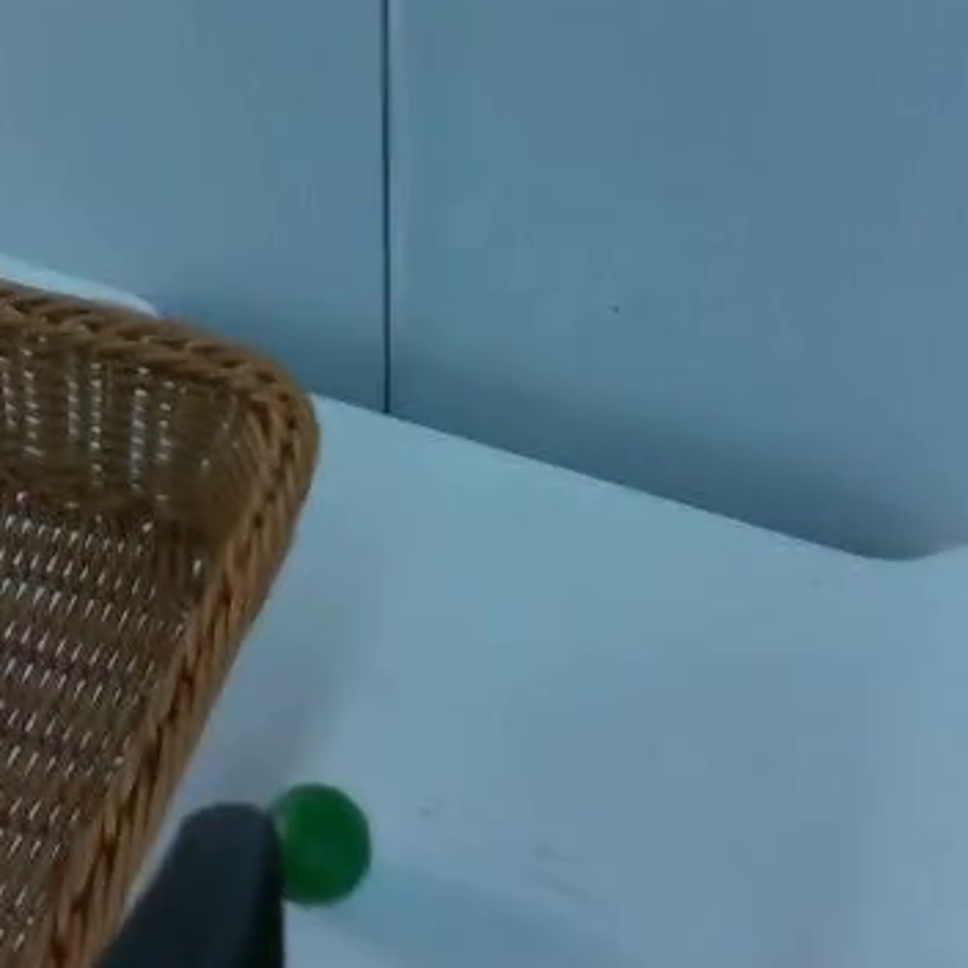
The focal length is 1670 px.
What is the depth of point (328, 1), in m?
0.69
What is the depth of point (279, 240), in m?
0.81
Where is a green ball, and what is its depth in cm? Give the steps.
Location: (320, 823)
Edge pixels: (312, 785), (333, 899)
Span in pixels = sqrt((333 - 312)^2 + (899 - 785)^2) = 116 px
Actual span ≈ 4.2 cm
Depth = focal length * actual span / span in pixels = 1670 * 4.2 / 116 = 60.5 cm
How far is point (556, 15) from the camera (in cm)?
64.6
